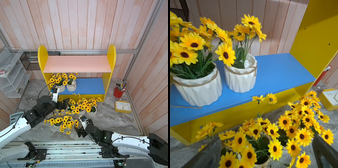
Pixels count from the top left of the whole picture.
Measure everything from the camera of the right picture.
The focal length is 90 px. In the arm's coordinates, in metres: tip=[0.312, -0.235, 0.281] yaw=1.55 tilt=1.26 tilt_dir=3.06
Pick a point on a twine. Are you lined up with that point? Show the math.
Twine: pixel (242, 73)
Going straight down, the gripper lands at: (254, 161)
Gap right in the image ≈ -0.052 m
Gap up in the image ≈ 0.155 m
Image right, in the arm's axes = (cos(yaw), sin(yaw)) = (cos(1.55), sin(1.55)) = (0.021, 1.000)
Image up, in the arm's axes = (-sin(yaw), cos(yaw)) = (-1.000, 0.021)
Move = gap right * image right + gap up * image up = -0.052 * (0.021, 1.000) + 0.155 * (-1.000, 0.021) = (-0.156, -0.049) m
Goal = tip + move = (0.312, -0.235) + (-0.156, -0.049) = (0.156, -0.284) m
Length of the move = sqrt((-0.156)^2 + (-0.049)^2) = 0.164 m
Lined up (within 0.02 m)? 0.164 >= 0.02, so no
